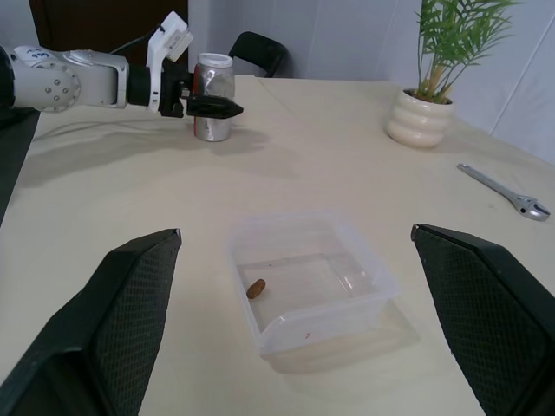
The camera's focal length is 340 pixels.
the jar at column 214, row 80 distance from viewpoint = 0.44 meters
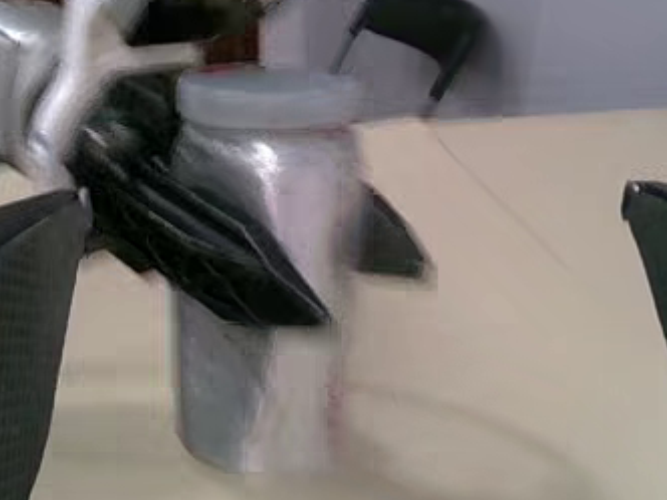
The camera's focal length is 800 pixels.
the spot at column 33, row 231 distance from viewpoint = 0.08 meters
